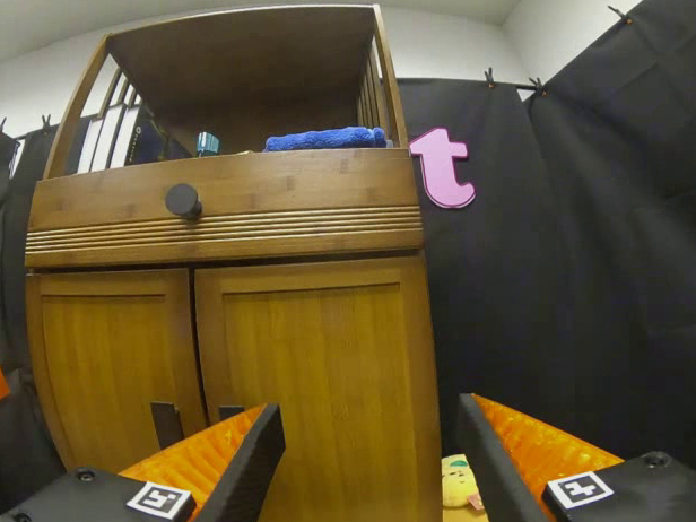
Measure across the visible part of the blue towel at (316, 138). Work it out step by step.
Actual size ~ 16.5 cm
Edge pixels: (265, 141), (385, 136)
Size in pixels = sqrt((385 - 265)**2 + (141 - 136)**2) = 120 px
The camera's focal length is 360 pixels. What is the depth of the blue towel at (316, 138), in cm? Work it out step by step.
Distance = focal length * actual size / size in pixels = 360 * 16.5 / 120 = 49.5 cm
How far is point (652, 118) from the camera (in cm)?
66.0
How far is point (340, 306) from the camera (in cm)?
39.5
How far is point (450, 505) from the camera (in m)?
0.554
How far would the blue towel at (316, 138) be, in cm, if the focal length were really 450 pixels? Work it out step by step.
Distance = focal length * actual size / size in pixels = 450 * 16.5 / 120 = 61.9 cm
